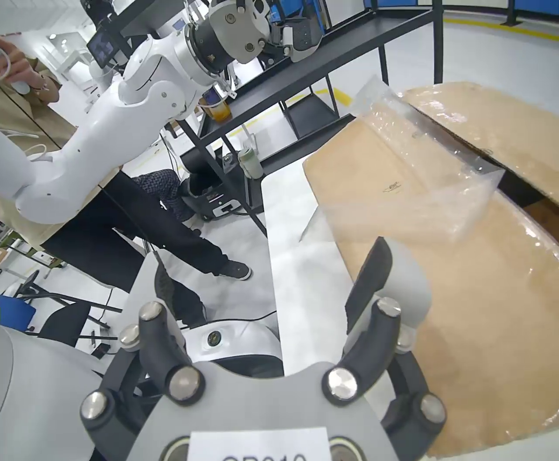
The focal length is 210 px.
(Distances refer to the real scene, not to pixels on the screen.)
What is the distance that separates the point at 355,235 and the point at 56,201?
50.0 centimetres

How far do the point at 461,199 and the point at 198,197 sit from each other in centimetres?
132.7

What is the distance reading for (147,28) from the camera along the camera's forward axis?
539 mm

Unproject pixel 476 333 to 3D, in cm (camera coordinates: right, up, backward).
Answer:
(12.0, -6.0, -11.7)

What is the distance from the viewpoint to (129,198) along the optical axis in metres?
0.69

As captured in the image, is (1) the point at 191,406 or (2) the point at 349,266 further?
(2) the point at 349,266

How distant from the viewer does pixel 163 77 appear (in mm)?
285

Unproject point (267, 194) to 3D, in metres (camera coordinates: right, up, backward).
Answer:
(-0.013, 0.058, -0.335)

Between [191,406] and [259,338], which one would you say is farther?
[259,338]

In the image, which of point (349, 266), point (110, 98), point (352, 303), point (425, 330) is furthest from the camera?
point (110, 98)

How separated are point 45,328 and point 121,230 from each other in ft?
2.47

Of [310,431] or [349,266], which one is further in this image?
[349,266]

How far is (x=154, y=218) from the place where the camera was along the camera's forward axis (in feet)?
2.53

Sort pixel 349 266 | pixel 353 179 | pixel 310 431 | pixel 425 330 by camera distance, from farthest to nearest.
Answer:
pixel 353 179 > pixel 349 266 > pixel 425 330 > pixel 310 431

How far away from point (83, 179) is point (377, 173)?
18.60 inches

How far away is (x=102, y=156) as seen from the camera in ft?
1.11

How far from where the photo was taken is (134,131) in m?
0.32

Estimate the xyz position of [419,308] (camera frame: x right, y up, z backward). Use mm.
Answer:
(53, -28, -75)

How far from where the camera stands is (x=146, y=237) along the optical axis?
0.77m

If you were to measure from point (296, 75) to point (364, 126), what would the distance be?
1.599 ft

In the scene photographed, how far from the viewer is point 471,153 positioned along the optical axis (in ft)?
0.56

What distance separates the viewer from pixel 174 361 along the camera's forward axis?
0.06 m

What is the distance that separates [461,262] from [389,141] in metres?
0.15
